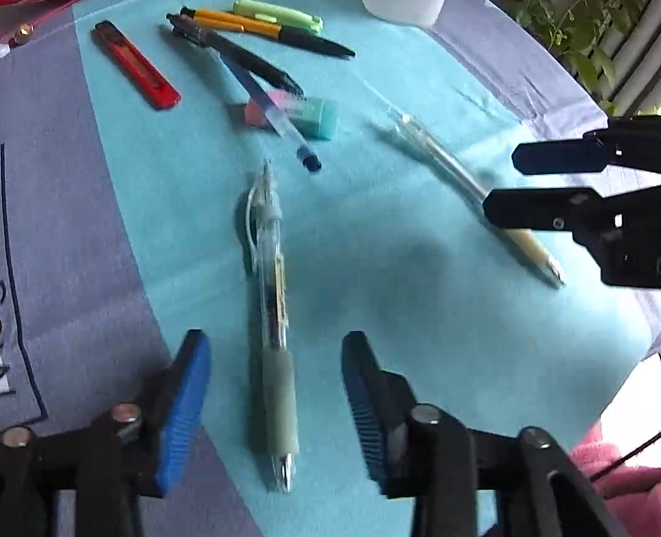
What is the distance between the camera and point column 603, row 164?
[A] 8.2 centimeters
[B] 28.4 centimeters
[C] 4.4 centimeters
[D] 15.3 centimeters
[D] 15.3 centimeters
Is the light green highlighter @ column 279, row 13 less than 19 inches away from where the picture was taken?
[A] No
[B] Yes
[B] Yes
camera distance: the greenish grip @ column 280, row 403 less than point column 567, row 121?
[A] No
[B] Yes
[B] Yes
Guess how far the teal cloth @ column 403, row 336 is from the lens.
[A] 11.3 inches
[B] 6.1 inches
[B] 6.1 inches
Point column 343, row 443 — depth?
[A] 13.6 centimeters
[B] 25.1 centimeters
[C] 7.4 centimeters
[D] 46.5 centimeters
[A] 13.6 centimeters
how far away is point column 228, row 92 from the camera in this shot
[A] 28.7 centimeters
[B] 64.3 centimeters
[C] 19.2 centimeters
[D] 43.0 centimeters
[C] 19.2 centimeters
